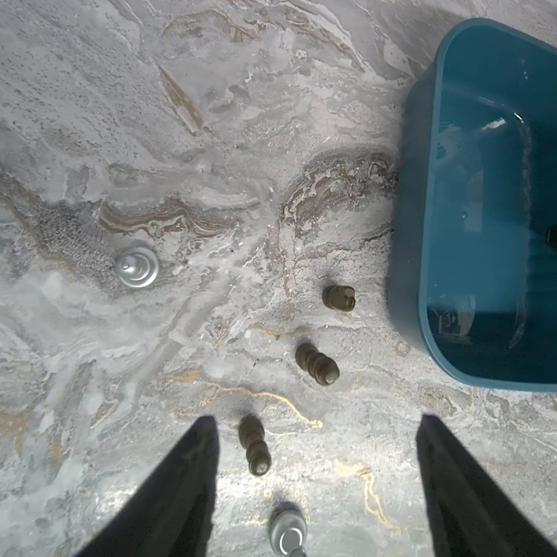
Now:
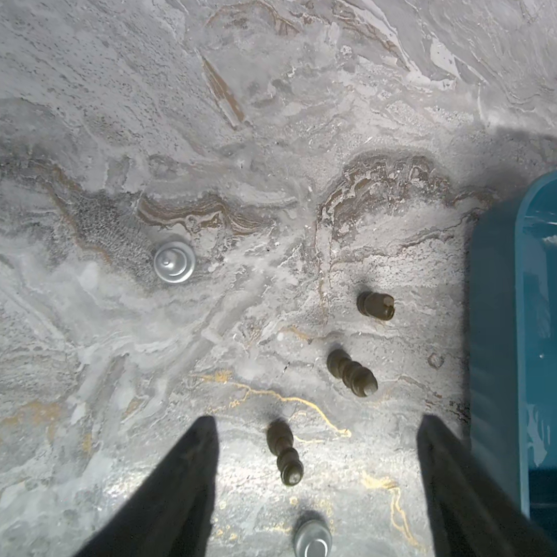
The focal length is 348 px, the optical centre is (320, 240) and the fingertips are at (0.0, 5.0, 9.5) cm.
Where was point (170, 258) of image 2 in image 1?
[129, 263]
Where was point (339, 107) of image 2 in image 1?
[297, 109]
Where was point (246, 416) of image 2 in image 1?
[217, 414]
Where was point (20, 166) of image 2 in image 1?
out of view
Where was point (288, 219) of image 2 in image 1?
[251, 220]
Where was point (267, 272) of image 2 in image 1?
[232, 272]
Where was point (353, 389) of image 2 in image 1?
[317, 378]
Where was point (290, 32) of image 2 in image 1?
[245, 39]
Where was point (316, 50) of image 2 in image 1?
[272, 56]
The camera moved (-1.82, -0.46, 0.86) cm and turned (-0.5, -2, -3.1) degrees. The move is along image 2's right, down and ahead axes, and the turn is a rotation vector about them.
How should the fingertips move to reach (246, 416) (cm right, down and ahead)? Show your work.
Match in image 1: (217, 414)
Lens distortion: small
Corrected for the turn = (217, 414) rotated by (0.5, 2, 3.1) degrees = (221, 403)
Shift in x = 221 - 246 = -25 px
Pixels from centre = 221 - 320 = -99 px
Depth = (focal length * move right - pixels from centre * move ahead) / shift = (348 * (-1.82) - (-99) * 0.86) / (-25) = (-633.36 - (-85.14)) / (-25) = -548.22 / (-25) = 21.9 cm
Right of the camera: about -4.7 cm
Down from the camera: about 10.4 cm
From the fingertips = (right, down, depth) - fingertips = (-4.7, 10.4, 21.9) - (0.0, 5.0, 9.5) = (-4.7, 5.4, 12.4) cm
Would closing now pinch that exact spot? no
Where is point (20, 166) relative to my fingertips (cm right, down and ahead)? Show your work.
Match in image 1: out of view, so can't triangulate
Depth by eye: about 20.4 cm
Right of the camera: about -17.6 cm
Down from the camera: about -4.0 cm
From the fingertips = (right, down, depth) - fingertips = (-17.6, -4.0, 20.4) - (0.0, 5.0, 9.5) = (-17.6, -9.0, 10.9) cm
Would closing now pinch that exact spot? no
